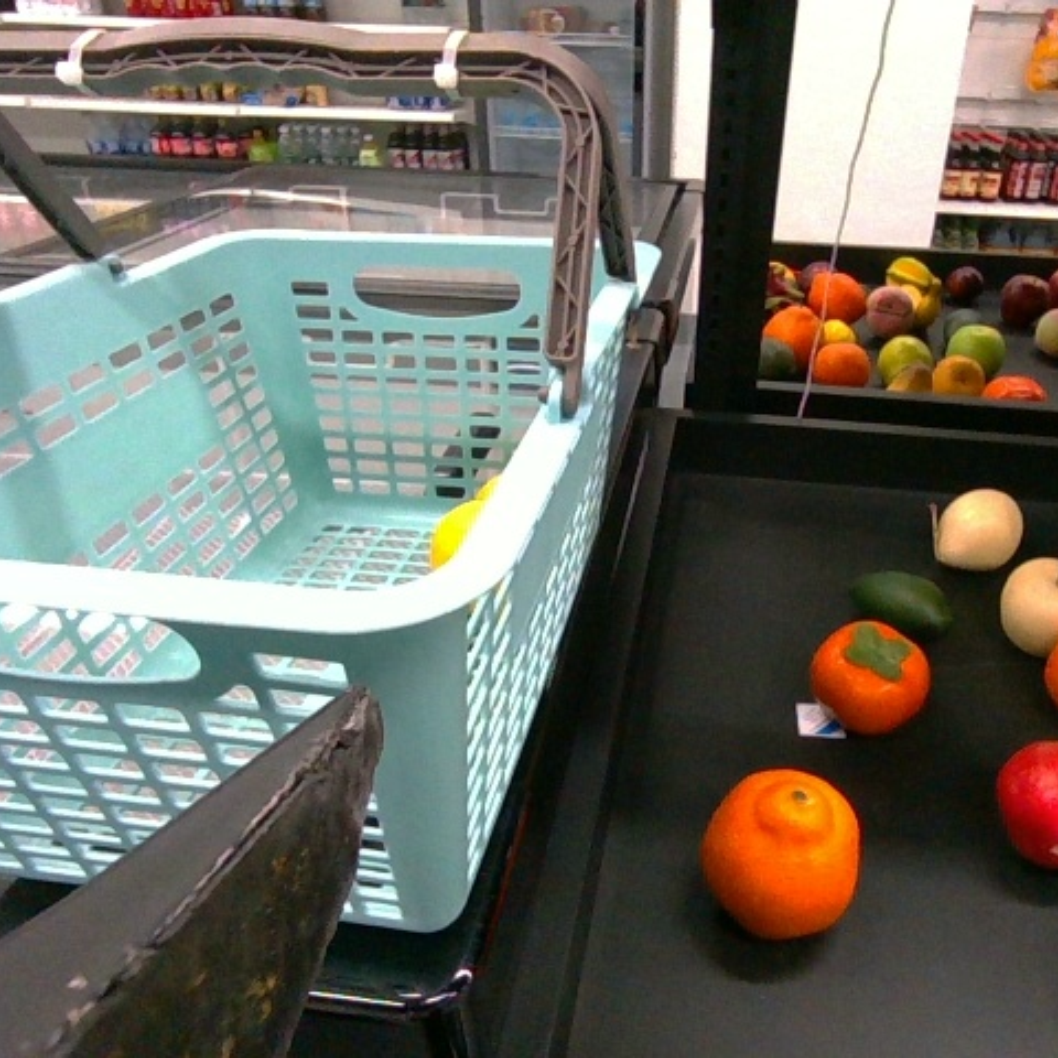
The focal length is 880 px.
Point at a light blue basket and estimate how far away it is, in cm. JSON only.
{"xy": [208, 450], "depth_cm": 50.4}
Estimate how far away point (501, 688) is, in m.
0.334
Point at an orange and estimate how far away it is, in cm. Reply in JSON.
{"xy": [781, 836], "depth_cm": 48.4}
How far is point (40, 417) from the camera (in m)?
0.395
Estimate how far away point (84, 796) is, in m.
0.298
